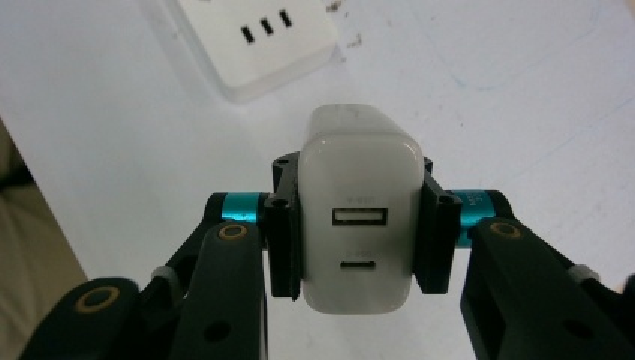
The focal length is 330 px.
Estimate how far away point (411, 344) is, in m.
0.235
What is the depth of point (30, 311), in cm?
30.3
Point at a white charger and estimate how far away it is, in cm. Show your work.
Position in the image: (360, 167)
Endpoints: (301, 208), (418, 208)
Span in pixels = 418 - 301 = 117 px
Actual span ≈ 3.2 cm
Depth = focal length · actual span / span in pixels = 330 · 3.2 / 117 = 9.0 cm
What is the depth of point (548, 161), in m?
0.272
